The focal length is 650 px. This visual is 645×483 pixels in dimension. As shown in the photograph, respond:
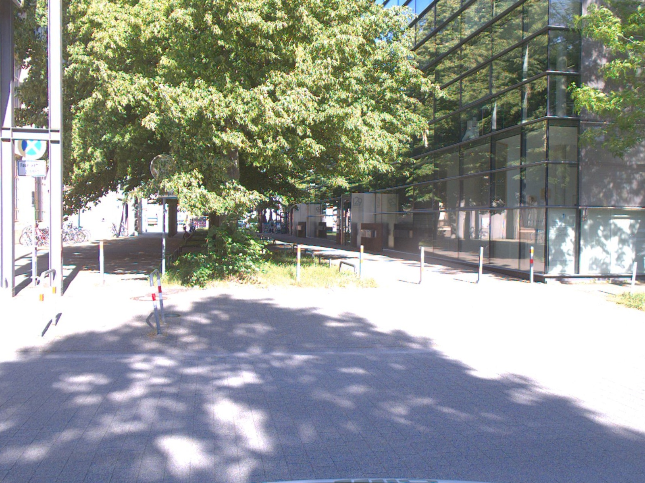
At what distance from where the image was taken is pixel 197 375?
7.14 meters

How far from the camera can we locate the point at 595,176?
16325 millimetres

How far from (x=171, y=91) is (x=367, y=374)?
633 cm

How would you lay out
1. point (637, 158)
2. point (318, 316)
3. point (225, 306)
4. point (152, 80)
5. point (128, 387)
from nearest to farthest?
point (128, 387), point (318, 316), point (225, 306), point (152, 80), point (637, 158)

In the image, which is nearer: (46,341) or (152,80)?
(46,341)

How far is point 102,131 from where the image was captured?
50.3 feet

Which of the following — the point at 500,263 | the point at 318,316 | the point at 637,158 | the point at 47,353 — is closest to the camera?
the point at 47,353

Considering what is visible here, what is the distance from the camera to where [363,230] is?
3147 cm

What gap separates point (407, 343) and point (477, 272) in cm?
1008

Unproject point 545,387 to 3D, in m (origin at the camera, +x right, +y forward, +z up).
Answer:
(2.33, 6.71, -1.45)

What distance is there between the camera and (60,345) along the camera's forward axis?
28.6ft

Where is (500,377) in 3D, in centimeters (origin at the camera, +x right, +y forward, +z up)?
(197, 715, -144)

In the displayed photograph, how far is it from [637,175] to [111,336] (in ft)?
44.7

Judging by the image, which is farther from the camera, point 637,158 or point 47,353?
point 637,158

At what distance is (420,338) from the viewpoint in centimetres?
962

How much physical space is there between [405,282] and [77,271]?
374 inches

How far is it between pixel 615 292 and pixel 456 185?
10987mm

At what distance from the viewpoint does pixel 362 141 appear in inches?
652

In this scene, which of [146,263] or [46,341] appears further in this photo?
[146,263]

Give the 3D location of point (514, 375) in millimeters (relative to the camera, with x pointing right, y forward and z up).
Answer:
(2165, 7271, -1446)

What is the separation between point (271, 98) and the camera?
13555 mm

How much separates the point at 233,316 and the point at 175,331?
1568 millimetres

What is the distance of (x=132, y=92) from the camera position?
12676 millimetres
